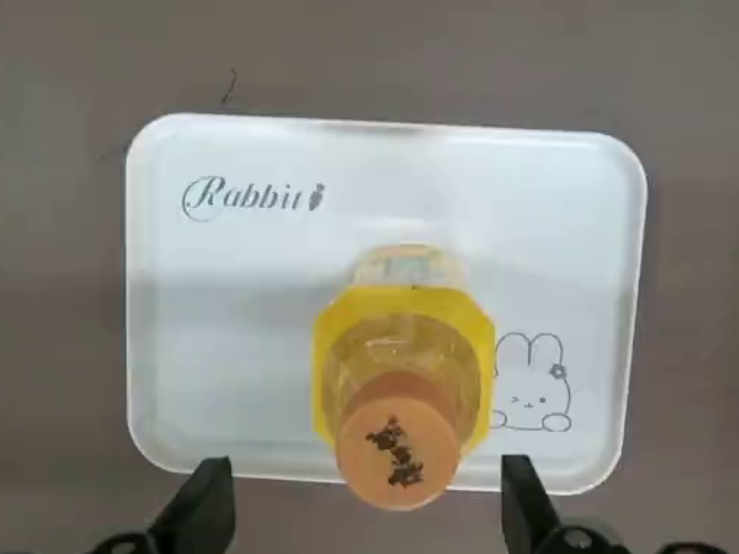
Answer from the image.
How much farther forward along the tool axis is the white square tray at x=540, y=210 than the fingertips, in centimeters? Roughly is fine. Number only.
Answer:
19
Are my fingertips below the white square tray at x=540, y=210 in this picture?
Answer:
yes
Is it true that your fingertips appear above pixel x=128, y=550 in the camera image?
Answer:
yes
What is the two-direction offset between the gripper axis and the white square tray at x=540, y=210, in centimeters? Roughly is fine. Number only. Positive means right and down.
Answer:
+9, -7
